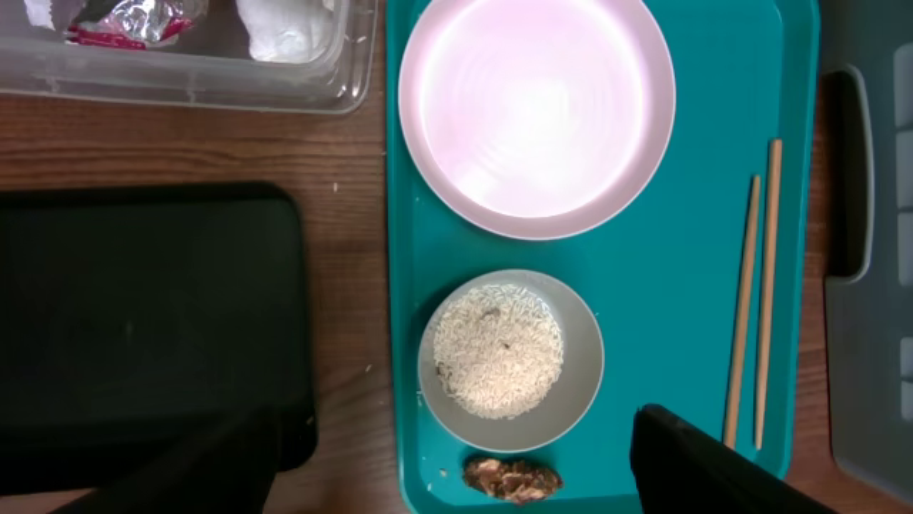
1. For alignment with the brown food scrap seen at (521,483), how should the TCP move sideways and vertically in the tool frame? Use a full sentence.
In the plane perpendicular to the gripper's axis, the tool must move to align with the brown food scrap seen at (521,483) by 0.046 meters to the right and 0.218 meters down.
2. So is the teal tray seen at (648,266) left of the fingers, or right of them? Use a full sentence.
For alignment with the teal tray seen at (648,266), the direction of travel is right.
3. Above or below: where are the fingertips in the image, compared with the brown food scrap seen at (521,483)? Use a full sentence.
The fingertips appear above the brown food scrap seen at (521,483) in the image.
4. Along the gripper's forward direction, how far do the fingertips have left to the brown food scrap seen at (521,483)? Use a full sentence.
The along-axis distance from the fingertips to the brown food scrap seen at (521,483) works out to 0.156 meters.
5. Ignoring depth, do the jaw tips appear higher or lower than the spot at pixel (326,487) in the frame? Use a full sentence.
The jaw tips are higher in the frame.
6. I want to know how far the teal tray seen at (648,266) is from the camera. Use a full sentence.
The distance between the lens and the teal tray seen at (648,266) is 0.344 meters.
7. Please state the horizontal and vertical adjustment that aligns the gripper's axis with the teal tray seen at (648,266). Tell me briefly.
Shift 0.142 meters to the right and 0.085 meters down.
